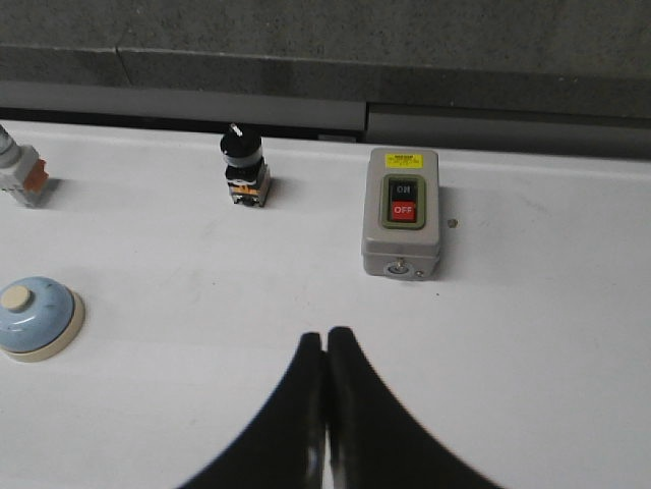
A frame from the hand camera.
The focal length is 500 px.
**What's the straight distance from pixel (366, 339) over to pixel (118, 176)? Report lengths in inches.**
11.3 in

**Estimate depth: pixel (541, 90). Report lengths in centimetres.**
41.0 cm

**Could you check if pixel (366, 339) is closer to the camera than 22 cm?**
no

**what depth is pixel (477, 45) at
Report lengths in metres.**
0.424 m

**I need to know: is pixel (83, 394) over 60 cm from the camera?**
no

